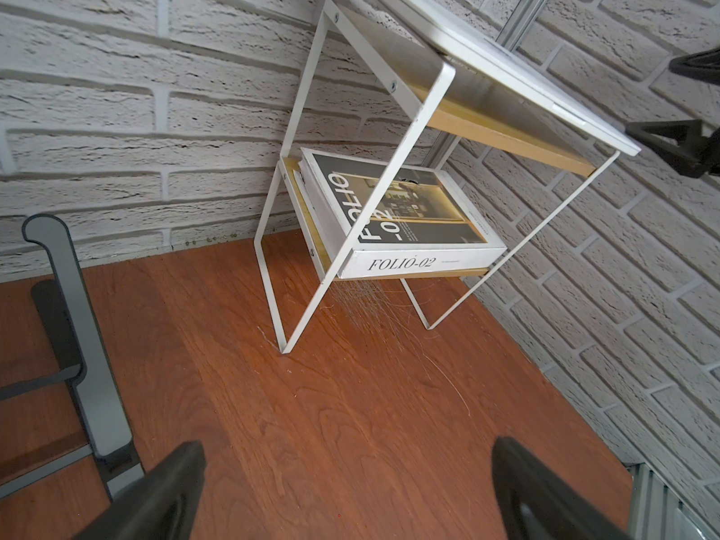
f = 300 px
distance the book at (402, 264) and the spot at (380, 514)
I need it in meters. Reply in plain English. Roughly 0.281 meters.
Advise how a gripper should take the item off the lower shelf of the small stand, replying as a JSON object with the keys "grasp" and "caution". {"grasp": "Slide it out towards the open front of the shelf, then hold it firmly across its thickness while supporting it from below.", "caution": "Keep it level and avoid hitting the thin white legs of the stand or the shelf above."}
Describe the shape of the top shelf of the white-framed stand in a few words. A flat, thin rectangular panel
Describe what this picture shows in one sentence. A small white-framed stand with two wood-toned shelves, the lower one holding a thick volume labelled FOLIO-02, stands on a reddish-brown wood-look surface in a corner of whitish brick-patterned walls, with a grey folding-looking object on the left.
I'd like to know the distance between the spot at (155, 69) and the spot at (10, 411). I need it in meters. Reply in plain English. Looks like 0.342 meters.
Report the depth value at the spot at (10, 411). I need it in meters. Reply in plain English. The depth is 0.270 meters.
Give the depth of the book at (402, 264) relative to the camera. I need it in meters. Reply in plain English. Roughly 0.355 meters from the viewpoint.
